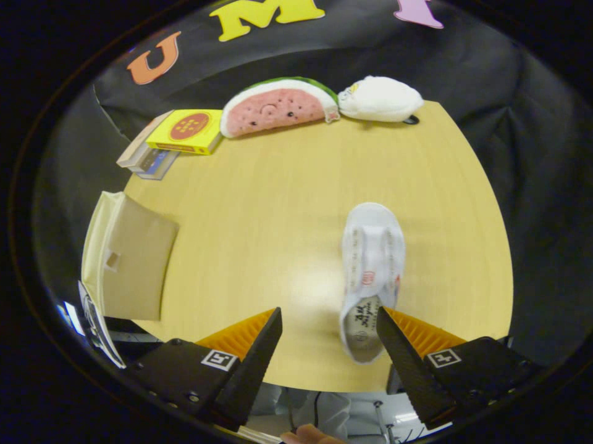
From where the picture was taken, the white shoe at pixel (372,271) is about 200 millimetres away.
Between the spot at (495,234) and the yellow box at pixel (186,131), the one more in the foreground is the spot at (495,234).
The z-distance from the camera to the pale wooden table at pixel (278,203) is 352 millimetres.
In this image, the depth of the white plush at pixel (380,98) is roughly 306 millimetres.
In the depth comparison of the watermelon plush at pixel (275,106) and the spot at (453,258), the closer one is the spot at (453,258).
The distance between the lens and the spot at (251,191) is 384 millimetres.
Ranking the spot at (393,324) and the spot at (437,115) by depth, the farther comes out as the spot at (437,115).
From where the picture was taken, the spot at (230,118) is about 401 millimetres away.
